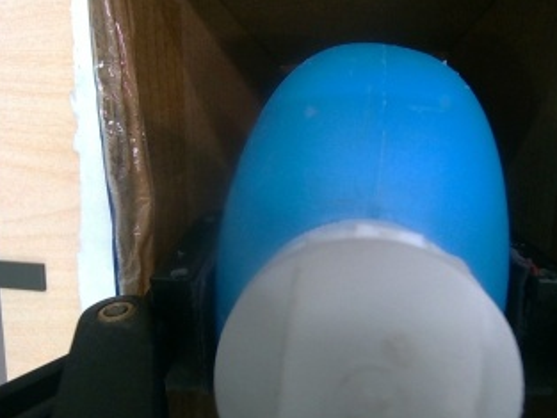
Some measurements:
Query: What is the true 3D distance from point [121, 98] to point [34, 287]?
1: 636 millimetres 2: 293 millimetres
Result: 2
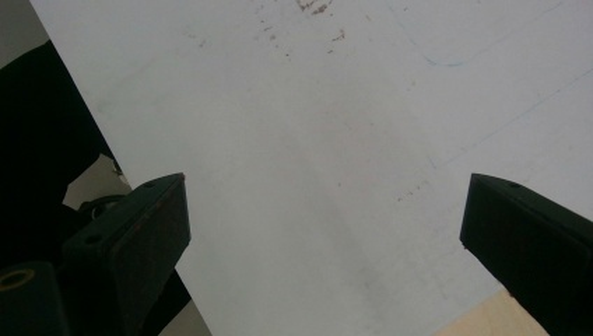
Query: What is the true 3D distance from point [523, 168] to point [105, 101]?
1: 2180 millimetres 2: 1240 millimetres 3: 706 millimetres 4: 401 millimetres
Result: 4
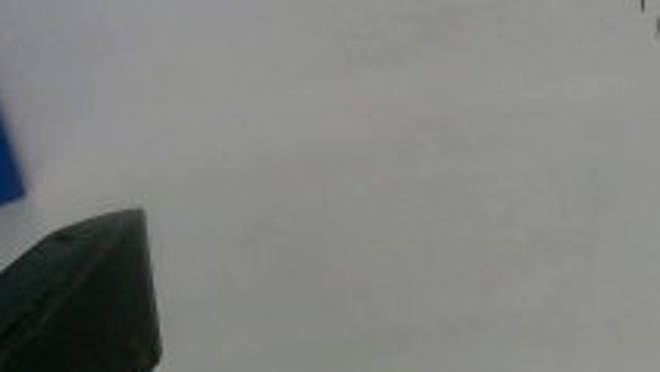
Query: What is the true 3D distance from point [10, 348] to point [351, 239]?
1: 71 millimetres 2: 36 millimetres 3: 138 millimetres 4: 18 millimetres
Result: 3
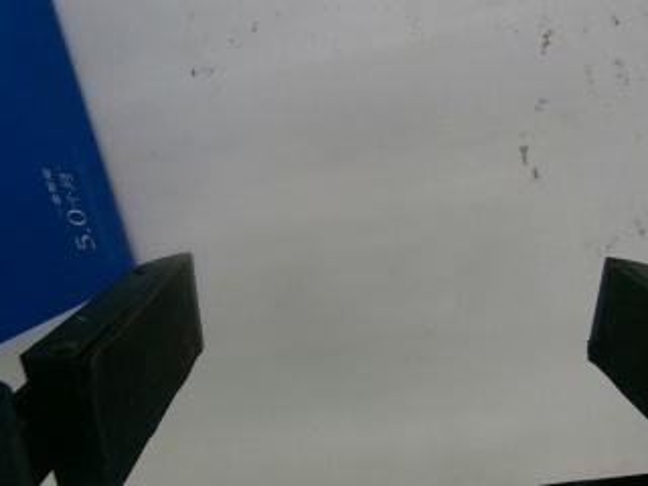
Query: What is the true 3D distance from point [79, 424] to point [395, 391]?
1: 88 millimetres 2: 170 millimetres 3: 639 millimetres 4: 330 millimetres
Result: 2
